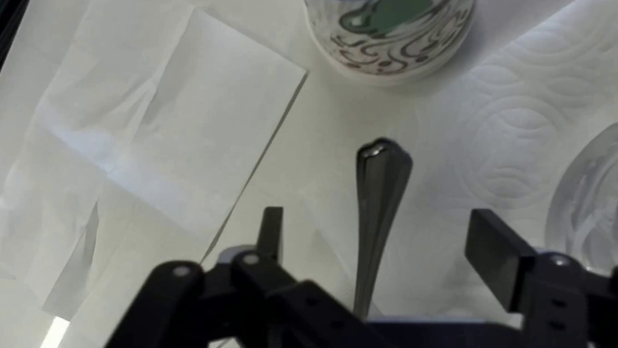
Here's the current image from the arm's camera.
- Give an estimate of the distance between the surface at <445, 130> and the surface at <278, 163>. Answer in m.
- 0.096 m
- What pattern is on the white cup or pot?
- Dark swirls with a green patch
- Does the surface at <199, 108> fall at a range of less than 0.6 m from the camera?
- yes
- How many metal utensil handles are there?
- One
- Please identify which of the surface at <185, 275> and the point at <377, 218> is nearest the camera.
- the surface at <185, 275>
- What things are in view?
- Metal utensil handle, patterned cup or pot, clear round item, white paper sheets, black gripper
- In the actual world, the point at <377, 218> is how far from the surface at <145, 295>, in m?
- 0.088 m
